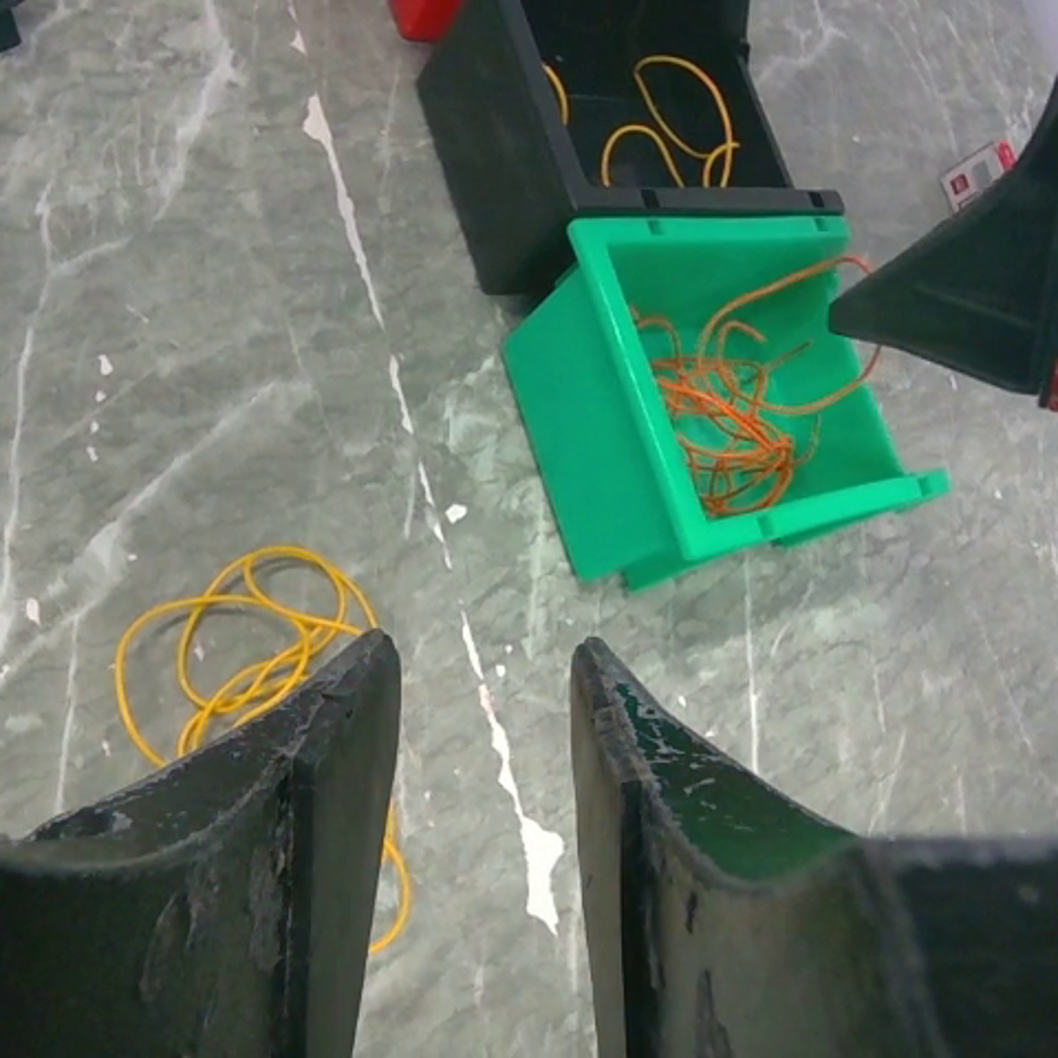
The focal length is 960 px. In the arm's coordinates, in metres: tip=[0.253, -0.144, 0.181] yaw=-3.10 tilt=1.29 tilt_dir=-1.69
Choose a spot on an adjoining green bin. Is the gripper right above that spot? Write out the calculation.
Adjoining green bin: at (671, 265)
Where the gripper would land: (230, 761)
Gap right in the picture ~ 0.125 m
Gap up in the picture ~ 0.183 m
Picture right, in the arm's axes = (cos(yaw), sin(yaw)) = (cos(-3.10), sin(-3.10)) = (-0.999, -0.042)
Picture up, in the arm's axes = (-sin(yaw), cos(yaw)) = (0.042, -0.999)
Move = gap right * picture right + gap up * picture up = 0.125 * (-0.999, -0.042) + 0.183 * (0.042, -0.999) = (-0.117, -0.188) m
Goal = tip + move = (0.253, -0.144) + (-0.117, -0.188) = (0.136, -0.332) m
Length of the move = sqrt((-0.117)**2 + (-0.188)**2) = 0.221 m
Lined up (within 0.02 m)? 0.221 >= 0.02, so no
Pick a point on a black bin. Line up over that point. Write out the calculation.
Black bin: at (521, 159)
Where the gripper would land: (230, 761)
Gap right in the picture ~ 0.063 m
Gap up in the picture ~ 0.208 m
Picture right, in the arm's axes = (cos(yaw), sin(yaw)) = (cos(-3.10), sin(-3.10)) = (-0.999, -0.042)
Picture up, in the arm's axes = (-sin(yaw), cos(yaw)) = (0.042, -0.999)
Move = gap right * picture right + gap up * picture up = 0.063 * (-0.999, -0.042) + 0.208 * (0.042, -0.999) = (-0.054, -0.210) m
Goal = tip + move = (0.253, -0.144) + (-0.054, -0.210) = (0.199, -0.354) m
Length of the move = sqrt((-0.054)**2 + (-0.210)**2) = 0.217 m
Lined up before moving (within 0.02 m)? 0.217 >= 0.02, so no
